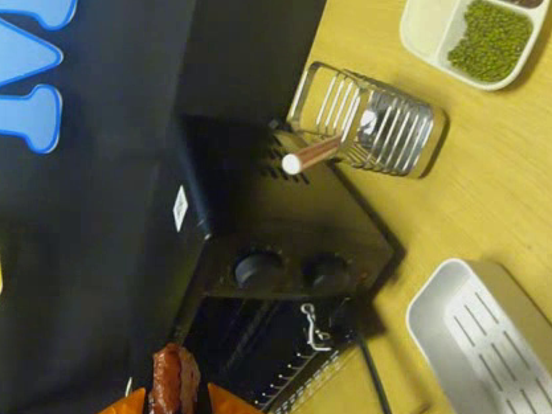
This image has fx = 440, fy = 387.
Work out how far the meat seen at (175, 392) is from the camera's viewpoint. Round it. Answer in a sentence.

The meat seen at (175, 392) has a depth from the camera of 0.11 m.

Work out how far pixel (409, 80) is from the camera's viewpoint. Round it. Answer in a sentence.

Pixel (409, 80) has a depth from the camera of 0.38 m.

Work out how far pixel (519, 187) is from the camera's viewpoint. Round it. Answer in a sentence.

Pixel (519, 187) has a depth from the camera of 0.27 m.

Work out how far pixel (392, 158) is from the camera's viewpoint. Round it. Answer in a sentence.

Pixel (392, 158) has a depth from the camera of 0.35 m.

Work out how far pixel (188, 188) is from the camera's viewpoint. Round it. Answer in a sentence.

Pixel (188, 188) has a depth from the camera of 0.35 m.

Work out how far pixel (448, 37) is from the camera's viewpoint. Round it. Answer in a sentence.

Pixel (448, 37) has a depth from the camera of 0.32 m.

